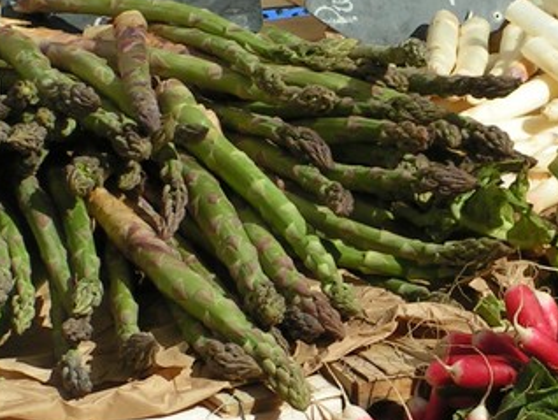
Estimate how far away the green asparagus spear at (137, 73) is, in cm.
296.5
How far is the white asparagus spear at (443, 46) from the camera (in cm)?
363.9
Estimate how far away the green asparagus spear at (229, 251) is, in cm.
288.9
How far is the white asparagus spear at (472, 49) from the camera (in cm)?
365.5
